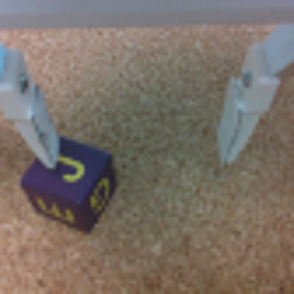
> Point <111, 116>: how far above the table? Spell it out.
zero centimetres
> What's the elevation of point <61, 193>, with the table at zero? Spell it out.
three centimetres
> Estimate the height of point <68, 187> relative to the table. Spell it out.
three centimetres
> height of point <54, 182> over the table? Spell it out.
three centimetres
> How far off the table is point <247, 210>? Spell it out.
zero centimetres
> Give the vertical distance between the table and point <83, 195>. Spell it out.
three centimetres
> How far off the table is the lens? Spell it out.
nineteen centimetres
